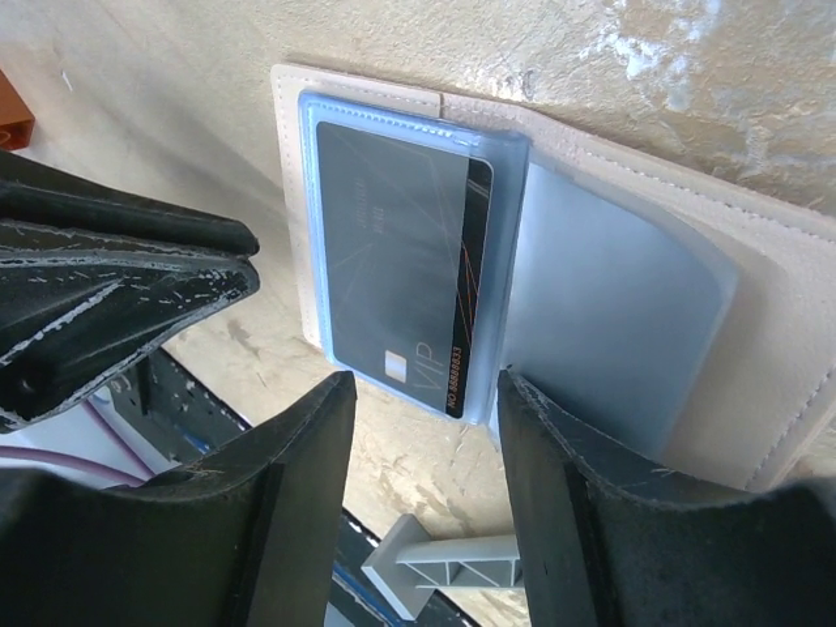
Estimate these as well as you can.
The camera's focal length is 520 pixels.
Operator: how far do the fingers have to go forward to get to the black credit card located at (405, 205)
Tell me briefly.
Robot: Around 1.1 in forward.
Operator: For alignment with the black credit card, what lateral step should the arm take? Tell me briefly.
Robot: From here, 0.2 in left.
